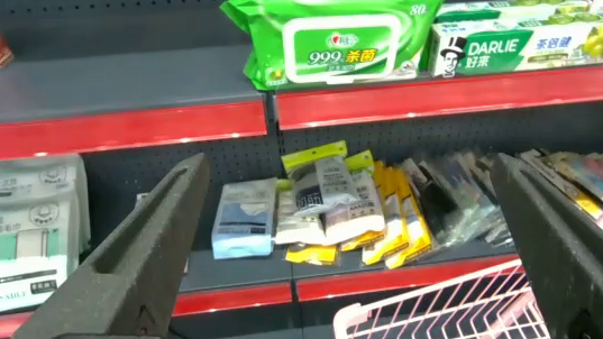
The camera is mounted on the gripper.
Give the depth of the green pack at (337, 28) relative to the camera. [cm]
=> roughly 35.1cm
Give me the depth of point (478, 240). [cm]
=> roughly 78.7cm
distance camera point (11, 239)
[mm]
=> roughly 723mm
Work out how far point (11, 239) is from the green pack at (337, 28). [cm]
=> roughly 74.4cm
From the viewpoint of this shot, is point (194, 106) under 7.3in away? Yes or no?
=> no
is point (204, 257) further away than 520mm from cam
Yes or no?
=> yes
